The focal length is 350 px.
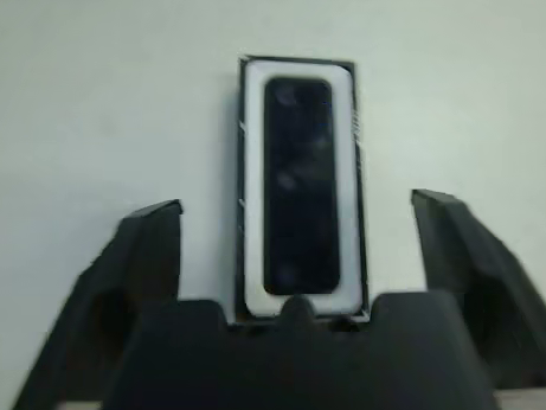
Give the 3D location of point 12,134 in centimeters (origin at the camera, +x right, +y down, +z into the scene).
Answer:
(-10.9, -2.9, 15.9)

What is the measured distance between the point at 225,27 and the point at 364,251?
0.127m

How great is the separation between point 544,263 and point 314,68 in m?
0.140

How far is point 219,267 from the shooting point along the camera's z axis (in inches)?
5.84

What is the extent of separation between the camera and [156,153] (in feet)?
0.524

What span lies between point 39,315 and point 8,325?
0.037 ft

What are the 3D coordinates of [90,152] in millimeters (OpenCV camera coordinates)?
(-77, -22, 159)

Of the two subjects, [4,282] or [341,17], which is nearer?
[4,282]

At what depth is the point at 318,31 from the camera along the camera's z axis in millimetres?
179

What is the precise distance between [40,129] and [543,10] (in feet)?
0.876

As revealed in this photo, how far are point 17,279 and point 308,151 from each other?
124 millimetres

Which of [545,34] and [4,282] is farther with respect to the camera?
[545,34]

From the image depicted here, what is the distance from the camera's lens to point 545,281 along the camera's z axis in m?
0.153

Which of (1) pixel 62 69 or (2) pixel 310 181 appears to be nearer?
(2) pixel 310 181

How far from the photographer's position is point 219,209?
155 millimetres

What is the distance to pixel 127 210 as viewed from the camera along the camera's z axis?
15.3cm

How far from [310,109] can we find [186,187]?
63 mm

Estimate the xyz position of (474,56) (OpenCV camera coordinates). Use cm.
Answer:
(10.7, -7.9, 18.1)

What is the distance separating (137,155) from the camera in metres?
0.159

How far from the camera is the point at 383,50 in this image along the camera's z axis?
179 millimetres

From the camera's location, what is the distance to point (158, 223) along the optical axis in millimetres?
104
